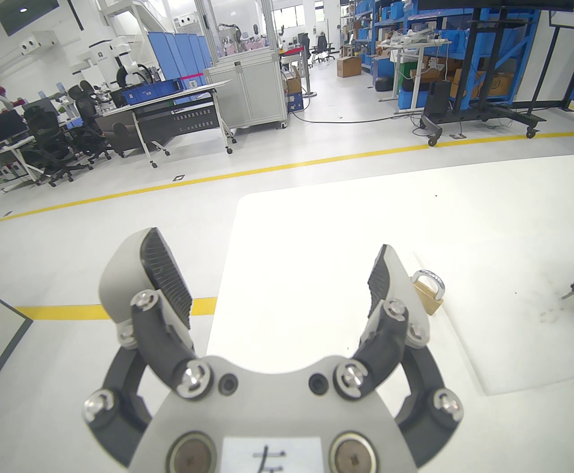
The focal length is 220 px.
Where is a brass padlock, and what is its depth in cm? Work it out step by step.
Position in the image: (431, 299)
Endpoints: (421, 269), (439, 306)
Size in pixels = √((439 - 421)² + (306 - 269)²) = 41 px
Real size ≈ 4.9 cm
Distance = focal length × real size / size in pixels = 220 × 4.9 / 41 = 26.3 cm
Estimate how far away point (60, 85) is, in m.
3.363
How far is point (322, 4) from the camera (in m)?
4.849
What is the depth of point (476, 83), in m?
1.977
